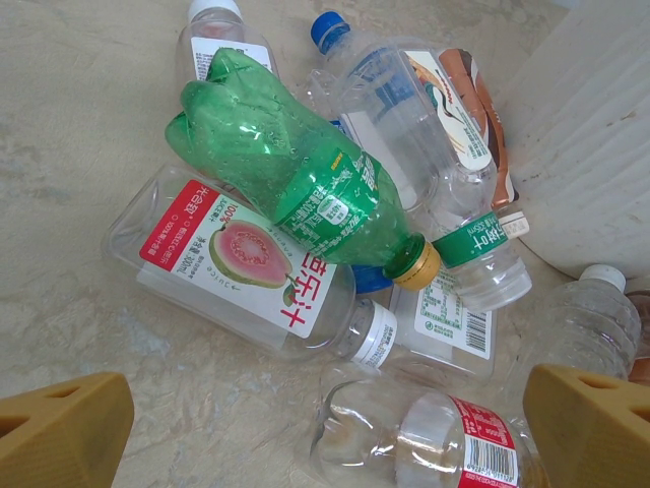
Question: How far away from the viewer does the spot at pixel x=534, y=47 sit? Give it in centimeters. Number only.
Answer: 51.9

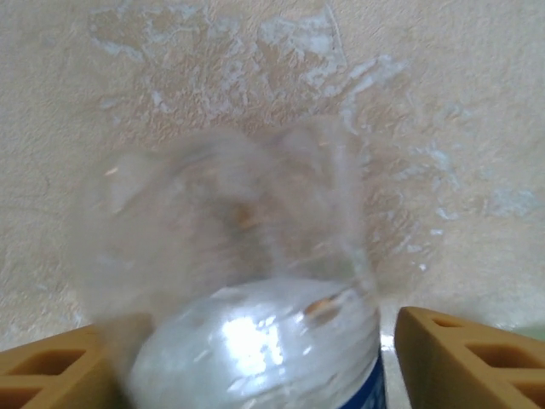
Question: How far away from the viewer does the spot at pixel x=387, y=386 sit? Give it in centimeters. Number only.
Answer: 11.4

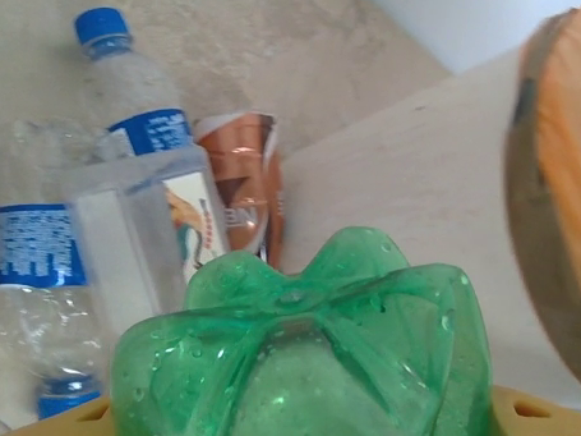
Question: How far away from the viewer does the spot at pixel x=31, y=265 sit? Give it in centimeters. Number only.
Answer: 24.2

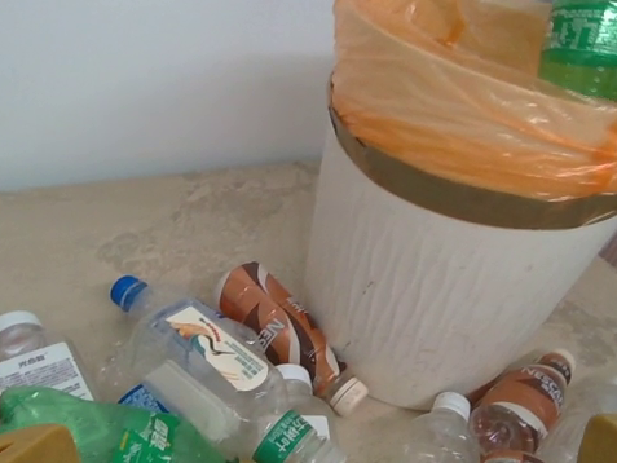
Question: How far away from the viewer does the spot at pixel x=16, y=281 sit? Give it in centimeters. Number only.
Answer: 48.7

